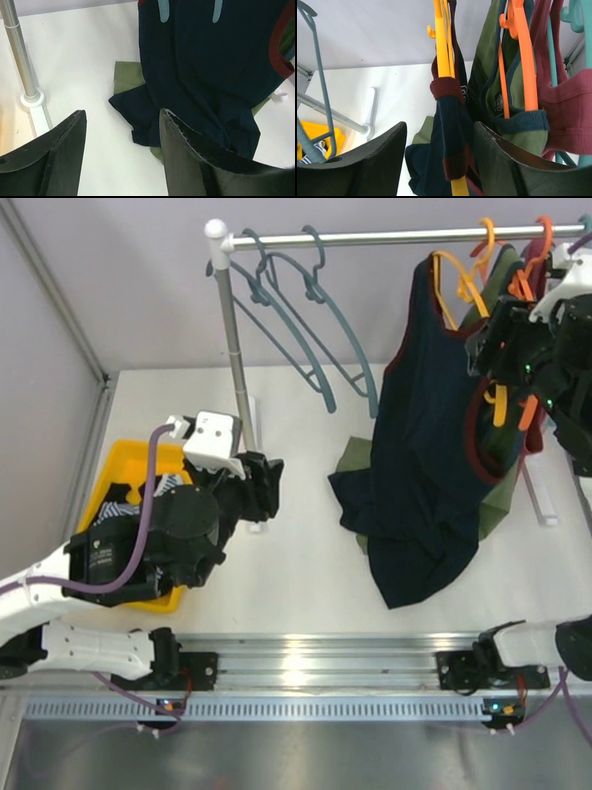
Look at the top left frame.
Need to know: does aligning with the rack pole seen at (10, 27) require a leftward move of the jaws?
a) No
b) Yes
b

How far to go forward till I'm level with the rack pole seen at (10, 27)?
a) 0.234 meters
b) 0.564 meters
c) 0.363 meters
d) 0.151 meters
a

